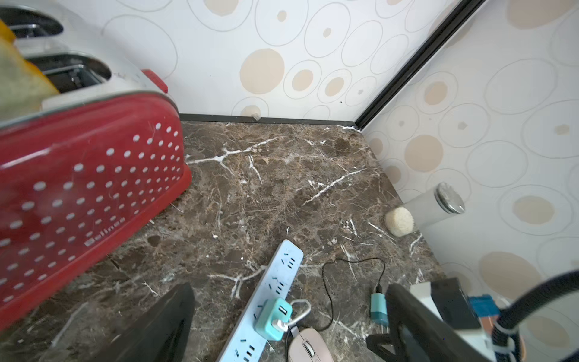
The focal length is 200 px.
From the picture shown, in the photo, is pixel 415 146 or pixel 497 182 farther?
pixel 415 146

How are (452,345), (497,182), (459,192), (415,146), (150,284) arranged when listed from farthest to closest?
(415,146) → (459,192) → (497,182) → (150,284) → (452,345)

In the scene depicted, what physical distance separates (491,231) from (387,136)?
14.27 inches

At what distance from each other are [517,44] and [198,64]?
670mm

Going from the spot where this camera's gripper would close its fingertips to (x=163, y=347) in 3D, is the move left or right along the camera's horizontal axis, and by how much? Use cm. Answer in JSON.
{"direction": "left", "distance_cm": 4.8}

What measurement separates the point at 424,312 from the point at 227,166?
1.278 ft

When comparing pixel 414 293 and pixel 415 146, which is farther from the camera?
pixel 415 146

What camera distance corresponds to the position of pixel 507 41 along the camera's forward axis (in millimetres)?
443

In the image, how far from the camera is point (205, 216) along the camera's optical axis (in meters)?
0.350

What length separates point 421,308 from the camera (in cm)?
7.5

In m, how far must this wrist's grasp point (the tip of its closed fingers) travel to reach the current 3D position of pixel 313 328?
0.304

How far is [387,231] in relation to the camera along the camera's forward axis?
52.1 centimetres

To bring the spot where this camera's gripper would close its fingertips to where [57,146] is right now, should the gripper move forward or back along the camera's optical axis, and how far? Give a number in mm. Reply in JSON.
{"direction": "forward", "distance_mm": 49}

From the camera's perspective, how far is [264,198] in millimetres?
416

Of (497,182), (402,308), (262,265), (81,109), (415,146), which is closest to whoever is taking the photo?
(402,308)

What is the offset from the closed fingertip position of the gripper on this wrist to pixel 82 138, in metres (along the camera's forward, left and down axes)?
(0.060, 0.157, -0.081)

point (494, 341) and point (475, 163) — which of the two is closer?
point (494, 341)

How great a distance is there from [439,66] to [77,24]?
28.88 inches

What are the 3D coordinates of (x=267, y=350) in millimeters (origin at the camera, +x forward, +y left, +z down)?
(296, 27, 232)

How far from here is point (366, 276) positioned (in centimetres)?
42.6

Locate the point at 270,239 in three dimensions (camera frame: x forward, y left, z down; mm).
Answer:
(379, 30, 103)

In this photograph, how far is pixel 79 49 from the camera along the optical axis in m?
0.181

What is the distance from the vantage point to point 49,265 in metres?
0.203

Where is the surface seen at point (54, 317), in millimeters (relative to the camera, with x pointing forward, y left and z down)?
(227, 261, 144)

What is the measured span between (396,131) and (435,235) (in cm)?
32.4

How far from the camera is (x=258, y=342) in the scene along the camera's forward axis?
0.271 m

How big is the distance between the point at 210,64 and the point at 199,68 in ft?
0.074
